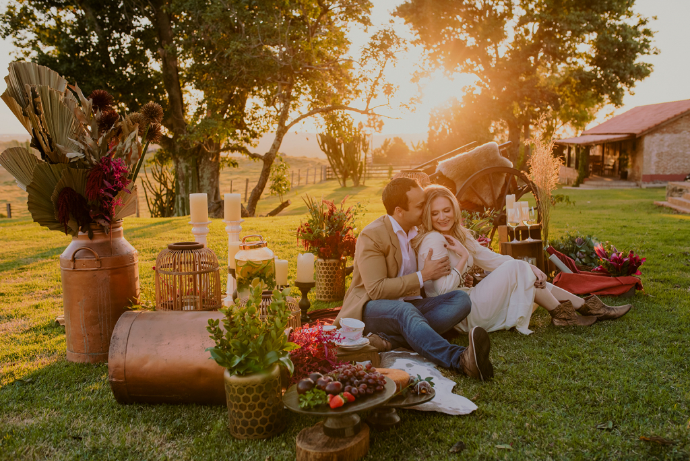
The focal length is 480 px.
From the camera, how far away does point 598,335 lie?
3549mm

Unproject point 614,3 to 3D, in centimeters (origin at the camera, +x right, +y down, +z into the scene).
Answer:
(1062, -897, 1886)

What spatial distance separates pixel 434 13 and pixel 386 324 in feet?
69.0

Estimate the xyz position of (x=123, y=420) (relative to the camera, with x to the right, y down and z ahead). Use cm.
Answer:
(-116, 100, 251)

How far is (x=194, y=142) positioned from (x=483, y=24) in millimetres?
14546

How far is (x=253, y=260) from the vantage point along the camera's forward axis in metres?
3.15

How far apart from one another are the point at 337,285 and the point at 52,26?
502 inches

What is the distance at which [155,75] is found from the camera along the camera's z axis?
1316 cm

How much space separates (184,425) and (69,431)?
22.3 inches

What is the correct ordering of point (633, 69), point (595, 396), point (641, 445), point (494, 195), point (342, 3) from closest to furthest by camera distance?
point (641, 445) → point (595, 396) → point (494, 195) → point (342, 3) → point (633, 69)

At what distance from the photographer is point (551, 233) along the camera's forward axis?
8203mm

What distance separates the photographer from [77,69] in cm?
1174

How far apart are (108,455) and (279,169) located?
1376 cm

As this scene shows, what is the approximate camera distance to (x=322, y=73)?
12.7m

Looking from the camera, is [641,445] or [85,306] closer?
[641,445]

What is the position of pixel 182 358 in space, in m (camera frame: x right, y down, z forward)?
(-0.87, 0.68, 2.56)

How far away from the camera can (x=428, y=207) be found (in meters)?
3.51

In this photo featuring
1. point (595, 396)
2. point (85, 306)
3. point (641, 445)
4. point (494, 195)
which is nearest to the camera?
point (641, 445)

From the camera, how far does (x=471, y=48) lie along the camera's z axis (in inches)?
856

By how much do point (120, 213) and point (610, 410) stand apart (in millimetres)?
3212

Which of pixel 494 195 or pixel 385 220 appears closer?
pixel 385 220

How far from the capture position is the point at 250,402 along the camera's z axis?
2240 millimetres

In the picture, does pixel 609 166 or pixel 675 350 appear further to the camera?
pixel 609 166
